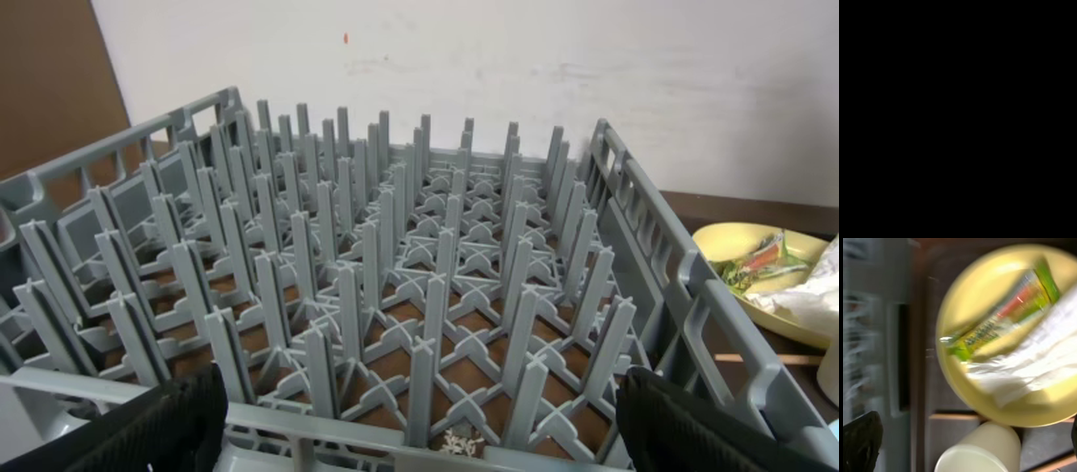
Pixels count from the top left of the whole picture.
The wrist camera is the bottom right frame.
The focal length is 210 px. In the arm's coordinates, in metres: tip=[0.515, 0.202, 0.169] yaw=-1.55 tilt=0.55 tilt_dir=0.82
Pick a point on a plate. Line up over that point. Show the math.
Plate: at (1029, 397)
Where the gripper would land: (1031, 377)
Offset right in the picture ≈ -0.002 m
Offset up in the picture ≈ -0.024 m
Picture right, in the arm's axes = (cos(yaw), sin(yaw)) = (cos(-1.55), sin(-1.55)) = (0.021, -1.000)
Picture up, in the arm's axes = (-sin(yaw), cos(yaw)) = (1.000, 0.021)
Move = offset right × picture right + offset up × picture up = -0.002 × (0.021, -1.000) + (-0.024) × (1.000, 0.021) = (-0.024, 0.001) m
Goal = tip + move = (0.515, 0.202) + (-0.024, 0.001) = (0.491, 0.203) m
Distance to move = √((-0.024)² + 0.001²) = 0.024 m
Lined up before moving (within 0.02 m)? 0.024 ≥ 0.02, so no
